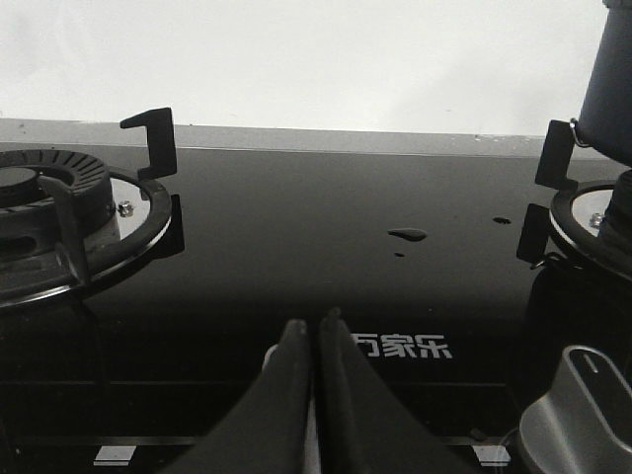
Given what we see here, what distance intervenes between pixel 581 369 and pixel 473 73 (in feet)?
1.418

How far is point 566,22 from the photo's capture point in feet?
1.671

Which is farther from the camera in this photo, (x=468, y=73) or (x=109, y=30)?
(x=468, y=73)

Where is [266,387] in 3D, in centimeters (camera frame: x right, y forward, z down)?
(-0.8, 8.0, 2.8)

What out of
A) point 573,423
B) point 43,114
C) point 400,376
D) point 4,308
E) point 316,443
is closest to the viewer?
point 316,443

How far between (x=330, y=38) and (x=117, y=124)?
0.244 m

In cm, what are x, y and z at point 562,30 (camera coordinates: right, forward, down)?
(25.6, 51.2, -19.5)

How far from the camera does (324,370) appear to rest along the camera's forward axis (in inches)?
3.78

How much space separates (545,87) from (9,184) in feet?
1.681

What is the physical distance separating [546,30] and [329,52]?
0.745 feet

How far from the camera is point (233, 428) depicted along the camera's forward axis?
6.7 cm

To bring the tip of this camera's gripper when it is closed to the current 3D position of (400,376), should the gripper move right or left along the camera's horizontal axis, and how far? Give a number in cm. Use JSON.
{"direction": "right", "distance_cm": 3.6}

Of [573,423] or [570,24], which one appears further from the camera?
[570,24]

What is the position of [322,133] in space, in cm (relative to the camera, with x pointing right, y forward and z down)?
(0.6, 53.0, -9.1)

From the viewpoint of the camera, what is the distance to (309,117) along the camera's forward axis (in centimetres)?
54.0

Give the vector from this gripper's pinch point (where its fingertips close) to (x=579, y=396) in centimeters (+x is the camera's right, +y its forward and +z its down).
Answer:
(8.1, 3.4, 2.2)

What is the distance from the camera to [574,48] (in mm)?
521

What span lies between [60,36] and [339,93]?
287 millimetres

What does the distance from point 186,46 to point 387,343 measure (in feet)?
1.294

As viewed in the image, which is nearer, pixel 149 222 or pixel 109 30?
pixel 149 222

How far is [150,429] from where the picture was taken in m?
0.181

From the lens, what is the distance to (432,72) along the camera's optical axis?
0.526 metres

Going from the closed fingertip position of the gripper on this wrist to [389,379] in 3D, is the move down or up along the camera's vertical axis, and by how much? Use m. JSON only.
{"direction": "down", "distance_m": 0.036}

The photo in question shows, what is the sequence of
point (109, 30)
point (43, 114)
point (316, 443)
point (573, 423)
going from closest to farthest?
point (316, 443), point (573, 423), point (109, 30), point (43, 114)

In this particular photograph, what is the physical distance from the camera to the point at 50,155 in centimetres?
33.5

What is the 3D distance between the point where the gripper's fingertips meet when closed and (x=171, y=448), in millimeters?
91

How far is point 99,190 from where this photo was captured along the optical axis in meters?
0.297
